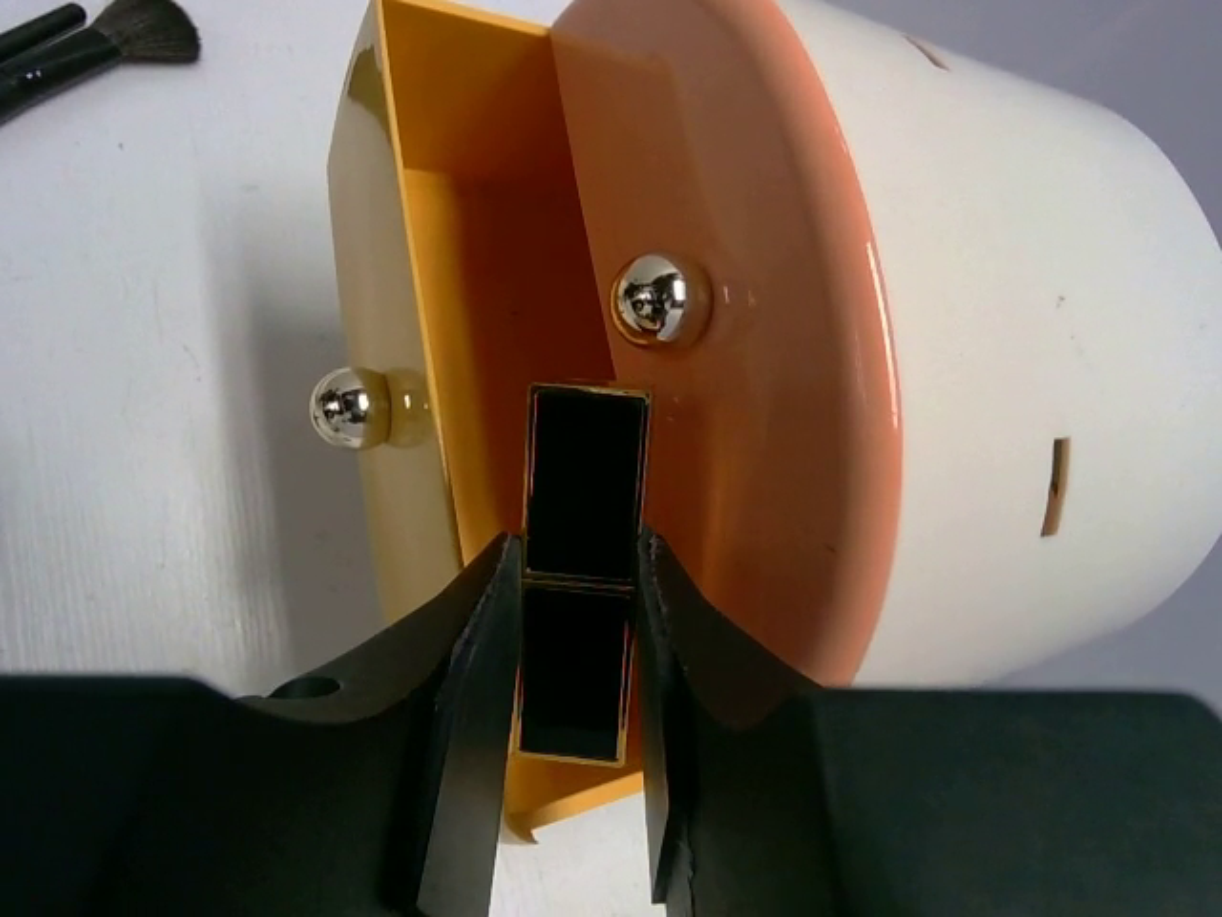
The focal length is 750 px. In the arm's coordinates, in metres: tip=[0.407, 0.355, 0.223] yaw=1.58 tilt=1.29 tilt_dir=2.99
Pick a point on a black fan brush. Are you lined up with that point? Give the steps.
Black fan brush: at (73, 62)
Where the gripper would land if lowered vertically: (579, 553)
Gap right in the image ~ -0.155 m
Gap up in the image ~ 0.235 m
Image right, in the arm's axes = (cos(yaw), sin(yaw)) = (cos(1.58), sin(1.58)) = (-0.009, 1.000)
Image up, in the arm's axes = (-sin(yaw), cos(yaw)) = (-1.000, -0.009)
Move = gap right * image right + gap up * image up = -0.155 * (-0.009, 1.000) + 0.235 * (-1.000, -0.009) = (-0.234, -0.157) m
New position = tip + move = (0.407, 0.355) + (-0.234, -0.157) = (0.173, 0.198) m
Length of the move = sqrt((-0.234)**2 + (-0.157)**2) = 0.282 m
Lined up (within 0.02 m)? 0.282 >= 0.02, so no
